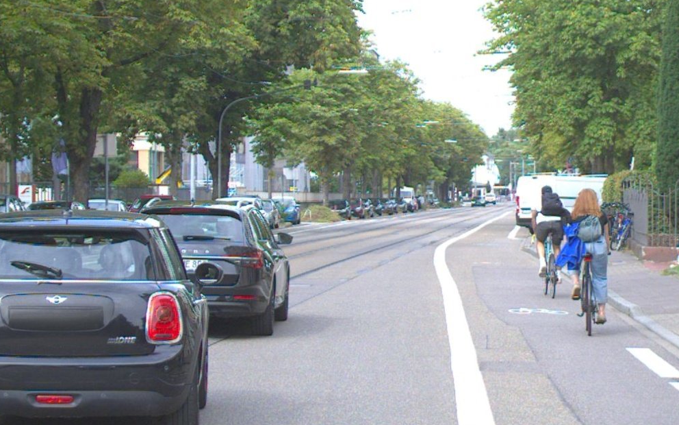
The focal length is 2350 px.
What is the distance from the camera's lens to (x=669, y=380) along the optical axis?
68.1 ft

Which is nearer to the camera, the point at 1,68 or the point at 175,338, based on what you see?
the point at 175,338

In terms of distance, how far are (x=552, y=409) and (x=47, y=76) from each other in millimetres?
46018

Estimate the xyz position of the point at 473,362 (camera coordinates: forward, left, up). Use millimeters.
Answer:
(22362, -1284, -1417)

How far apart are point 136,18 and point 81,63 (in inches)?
196

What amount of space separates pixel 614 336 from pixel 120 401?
13903mm

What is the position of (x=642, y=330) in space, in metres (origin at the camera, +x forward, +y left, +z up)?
(28.23, -3.65, -1.41)

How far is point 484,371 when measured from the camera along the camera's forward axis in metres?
20.9

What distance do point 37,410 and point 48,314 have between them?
56cm

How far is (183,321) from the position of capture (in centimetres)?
1377

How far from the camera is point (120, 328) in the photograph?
1327 cm

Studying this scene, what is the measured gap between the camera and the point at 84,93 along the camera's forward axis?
71404mm

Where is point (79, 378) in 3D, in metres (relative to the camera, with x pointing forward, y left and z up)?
(13.56, 1.50, -0.95)

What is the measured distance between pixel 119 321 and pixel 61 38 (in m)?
47.5

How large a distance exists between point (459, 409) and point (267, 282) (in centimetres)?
711

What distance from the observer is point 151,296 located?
44.6ft

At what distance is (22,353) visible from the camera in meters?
13.6

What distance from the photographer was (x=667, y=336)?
2739 centimetres

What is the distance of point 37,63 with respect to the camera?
220 feet
